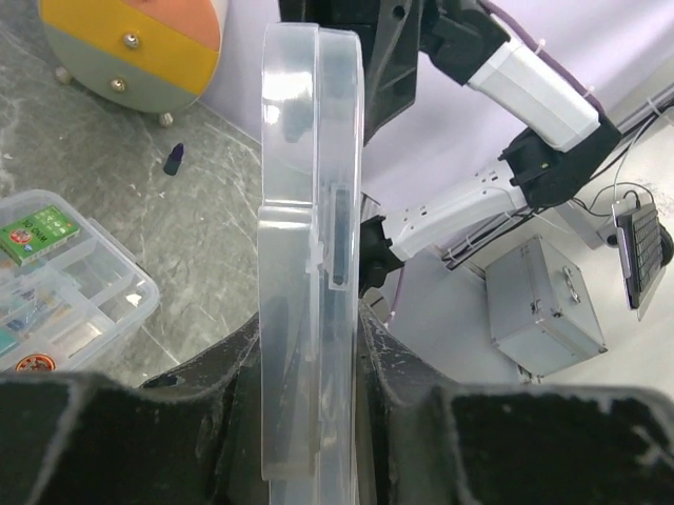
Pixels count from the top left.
The actual distance between the point at (419,78) and the point at (84,195) is close to 0.58 m.
The point at (251,387) lies at a distance from the point at (476,348) of about 0.84 m.
The point at (419,78) has a depth from the camera of 0.75 m.
As far as I can tell, the point at (417,129) is 0.82 m from the camera.
A straight line from the point at (111,321) to the point at (417,129) would be 0.66 m long.
